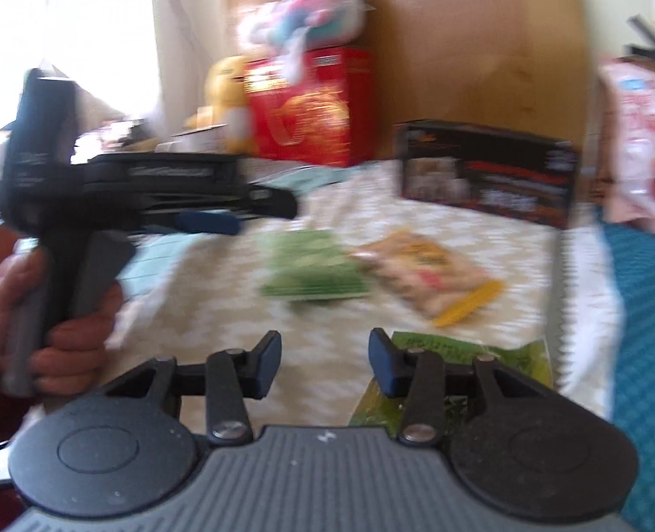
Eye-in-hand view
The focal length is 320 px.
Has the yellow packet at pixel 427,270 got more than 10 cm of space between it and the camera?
yep
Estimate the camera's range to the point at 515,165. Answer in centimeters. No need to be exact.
Maybe 26 cm.
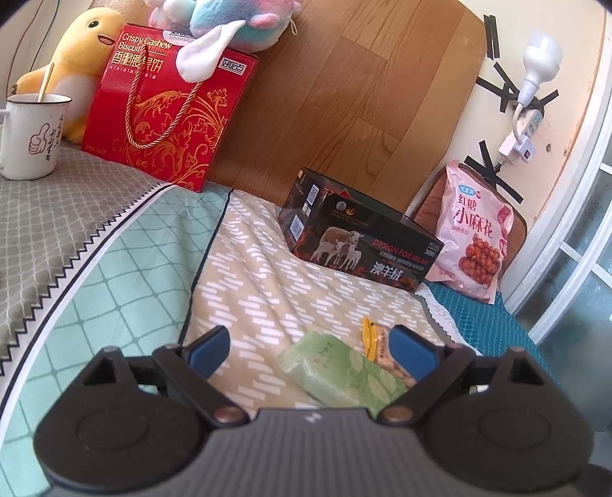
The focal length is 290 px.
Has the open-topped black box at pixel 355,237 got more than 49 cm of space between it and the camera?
nope
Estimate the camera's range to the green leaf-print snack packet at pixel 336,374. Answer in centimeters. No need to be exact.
Maybe 15 cm.
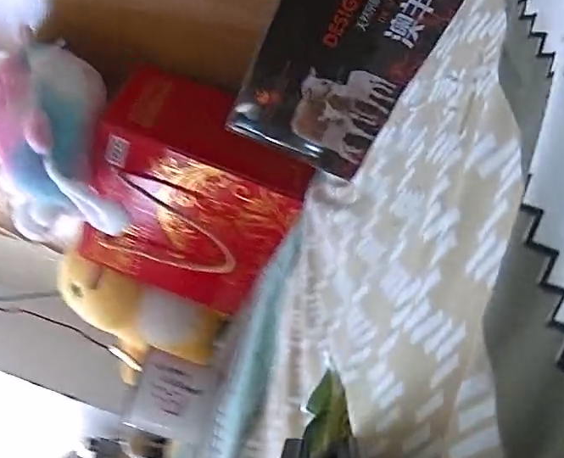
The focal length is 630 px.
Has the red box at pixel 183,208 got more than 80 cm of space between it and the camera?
nope
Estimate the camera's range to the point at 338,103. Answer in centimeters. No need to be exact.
Maybe 35 cm.
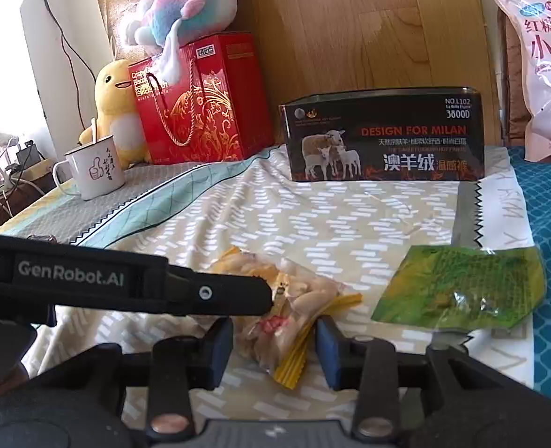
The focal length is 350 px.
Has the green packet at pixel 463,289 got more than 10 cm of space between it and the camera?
yep
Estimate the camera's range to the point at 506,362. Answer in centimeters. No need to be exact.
Maybe 12 cm.
